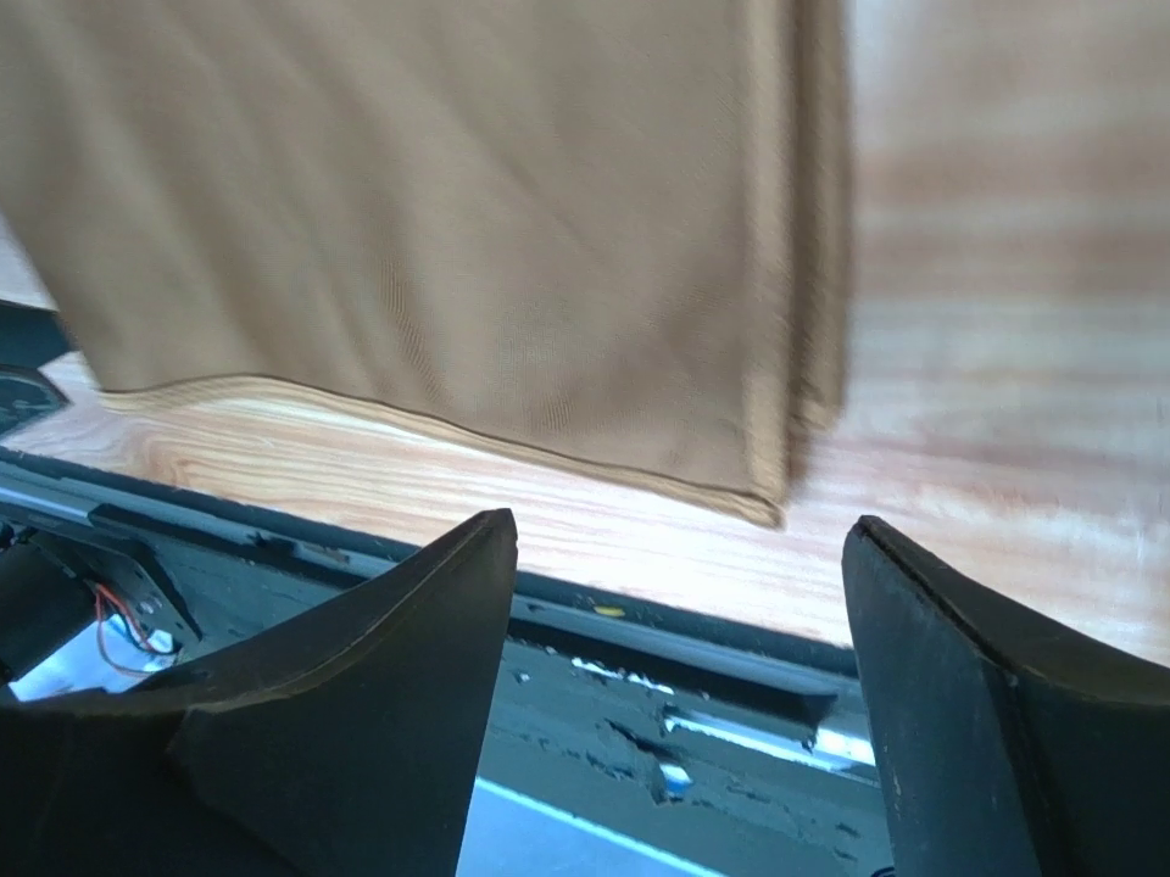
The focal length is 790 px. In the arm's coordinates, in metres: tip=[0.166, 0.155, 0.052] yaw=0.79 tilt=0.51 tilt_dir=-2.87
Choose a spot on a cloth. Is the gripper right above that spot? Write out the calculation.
Cloth: pixel (452, 217)
Going straight down, the gripper lands at: (751, 419)
Gap right in the picture: about -0.075 m
Gap up in the picture: about 0.036 m
Picture right, in the arm's axes = (cos(yaw), sin(yaw)) = (cos(0.79), sin(0.79)) = (0.704, 0.710)
Picture up, in the arm's axes = (-sin(yaw), cos(yaw)) = (-0.710, 0.704)
Move = gap right * picture right + gap up * picture up = -0.075 * (0.704, 0.710) + 0.036 * (-0.710, 0.704) = (-0.078, -0.028) m
New position = tip + move = (0.166, 0.155) + (-0.078, -0.028) = (0.088, 0.127) m
Distance to move = sqrt((-0.078)^2 + (-0.028)^2) = 0.083 m
Lined up (within 0.02 m)? 0.083 >= 0.02, so no
